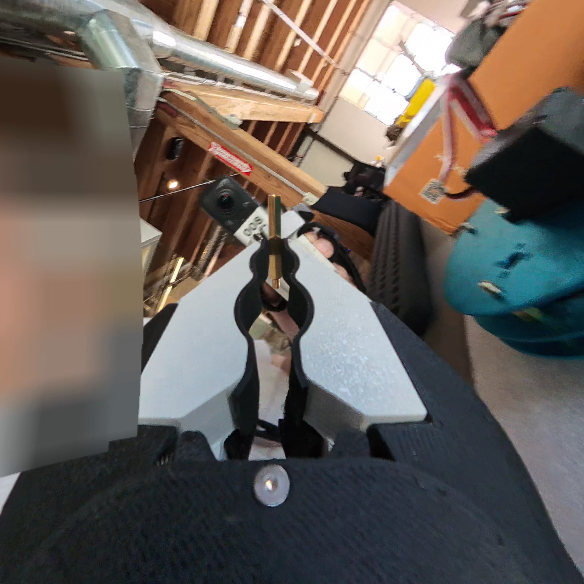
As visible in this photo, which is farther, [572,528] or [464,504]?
[572,528]

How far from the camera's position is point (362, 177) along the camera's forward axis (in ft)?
10.75

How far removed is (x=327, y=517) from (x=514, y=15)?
1.427 feet

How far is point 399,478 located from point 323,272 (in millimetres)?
66

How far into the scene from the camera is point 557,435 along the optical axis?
11.9 cm

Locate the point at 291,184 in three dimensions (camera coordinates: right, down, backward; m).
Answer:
(-0.024, -0.954, -2.662)

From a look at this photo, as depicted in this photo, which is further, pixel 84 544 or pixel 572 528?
pixel 572 528

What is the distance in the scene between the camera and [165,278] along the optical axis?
4845mm

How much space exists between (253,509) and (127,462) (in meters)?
0.03

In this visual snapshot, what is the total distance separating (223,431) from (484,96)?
0.34 m

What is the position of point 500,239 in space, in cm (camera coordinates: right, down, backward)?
(9.4, -2.5, -14.7)

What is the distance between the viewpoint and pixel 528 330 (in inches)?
4.86

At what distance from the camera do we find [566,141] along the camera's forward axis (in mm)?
101

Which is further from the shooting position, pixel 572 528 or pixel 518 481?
pixel 572 528

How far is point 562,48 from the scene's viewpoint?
0.25 meters

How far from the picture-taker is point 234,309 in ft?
0.30

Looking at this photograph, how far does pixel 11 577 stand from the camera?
45 mm

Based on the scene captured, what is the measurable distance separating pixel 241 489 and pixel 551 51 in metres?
0.37

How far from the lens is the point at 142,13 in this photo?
80.81 inches

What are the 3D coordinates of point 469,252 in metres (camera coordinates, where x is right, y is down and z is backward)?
(0.092, -0.022, -0.169)
